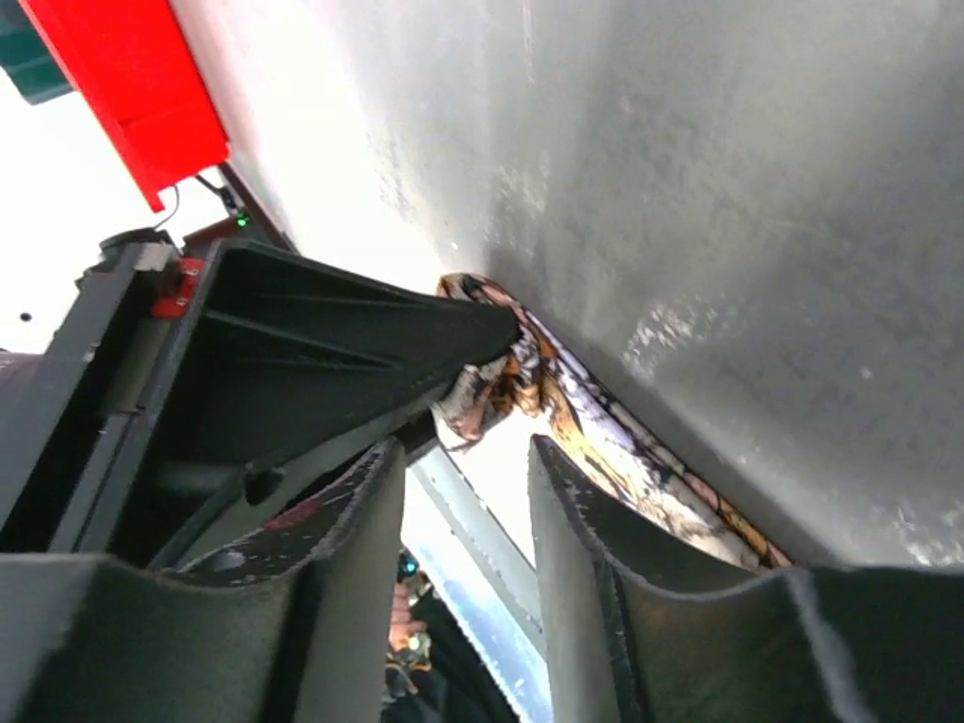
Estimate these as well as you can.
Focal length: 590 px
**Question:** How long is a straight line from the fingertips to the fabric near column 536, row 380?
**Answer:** 2.9 cm from the fingertips.

